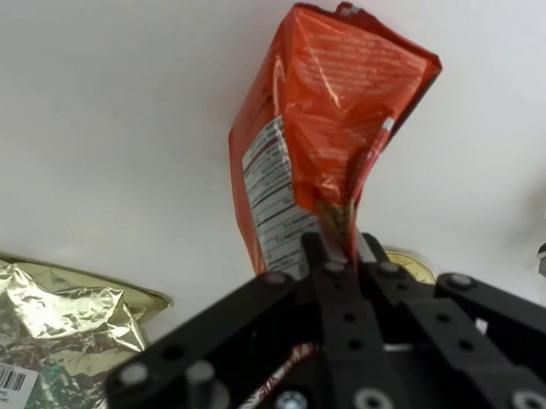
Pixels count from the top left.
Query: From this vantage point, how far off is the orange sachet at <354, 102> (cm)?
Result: 15.4 cm.
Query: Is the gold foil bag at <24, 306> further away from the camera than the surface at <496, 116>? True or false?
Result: True.
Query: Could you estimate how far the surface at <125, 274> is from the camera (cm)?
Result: 38.5 cm.
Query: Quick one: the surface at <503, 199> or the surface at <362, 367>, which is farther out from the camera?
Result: The surface at <503, 199>.
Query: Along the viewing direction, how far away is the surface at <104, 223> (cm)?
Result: 32.4 cm.
